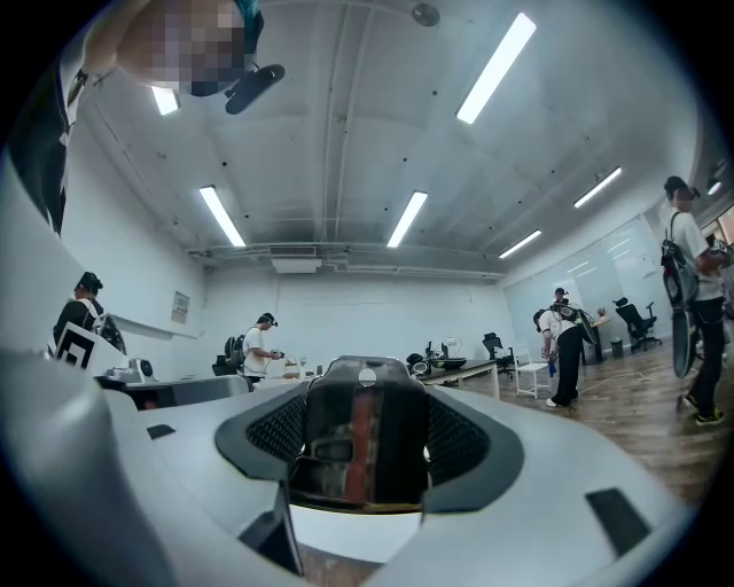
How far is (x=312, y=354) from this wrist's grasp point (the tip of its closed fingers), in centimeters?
337.3

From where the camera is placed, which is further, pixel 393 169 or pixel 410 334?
pixel 410 334

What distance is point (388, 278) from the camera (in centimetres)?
399.9

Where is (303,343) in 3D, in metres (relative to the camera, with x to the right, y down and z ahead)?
(-1.233, 0.904, 3.152)

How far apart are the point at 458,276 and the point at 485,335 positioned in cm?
167.8

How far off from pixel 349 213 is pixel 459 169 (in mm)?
2062

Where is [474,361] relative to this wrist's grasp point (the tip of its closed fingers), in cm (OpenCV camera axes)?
(131.0, 74.1, 172.3)

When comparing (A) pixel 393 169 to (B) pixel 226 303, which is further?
(B) pixel 226 303

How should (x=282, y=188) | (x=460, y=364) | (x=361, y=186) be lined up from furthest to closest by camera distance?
(x=361, y=186)
(x=282, y=188)
(x=460, y=364)

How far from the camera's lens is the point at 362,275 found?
152.43 inches

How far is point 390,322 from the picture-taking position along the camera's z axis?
368.1 centimetres

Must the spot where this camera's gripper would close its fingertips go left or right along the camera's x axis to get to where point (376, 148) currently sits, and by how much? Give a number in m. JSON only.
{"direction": "right", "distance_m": 0.134}

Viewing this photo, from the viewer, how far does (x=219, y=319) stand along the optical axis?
2.84 m

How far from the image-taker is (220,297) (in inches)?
116.59

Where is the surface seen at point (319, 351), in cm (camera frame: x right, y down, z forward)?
(-92.4, 106.0, 317.8)

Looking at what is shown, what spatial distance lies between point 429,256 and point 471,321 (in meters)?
2.08

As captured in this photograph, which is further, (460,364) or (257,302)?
(257,302)

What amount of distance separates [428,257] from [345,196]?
262.5 centimetres

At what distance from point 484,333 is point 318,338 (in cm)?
426.4

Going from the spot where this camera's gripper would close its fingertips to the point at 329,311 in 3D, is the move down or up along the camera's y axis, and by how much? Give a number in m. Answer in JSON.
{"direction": "down", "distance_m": 0.248}

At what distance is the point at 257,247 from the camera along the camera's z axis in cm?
292.9

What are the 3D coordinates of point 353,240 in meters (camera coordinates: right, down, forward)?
(-0.306, -1.286, 3.802)

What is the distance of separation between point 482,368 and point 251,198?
12.364 feet

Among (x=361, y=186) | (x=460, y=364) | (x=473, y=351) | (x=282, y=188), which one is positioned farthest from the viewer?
(x=473, y=351)

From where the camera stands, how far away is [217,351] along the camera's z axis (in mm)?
2654

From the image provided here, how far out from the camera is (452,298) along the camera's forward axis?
4.24m

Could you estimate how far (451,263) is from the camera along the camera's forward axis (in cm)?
439.9
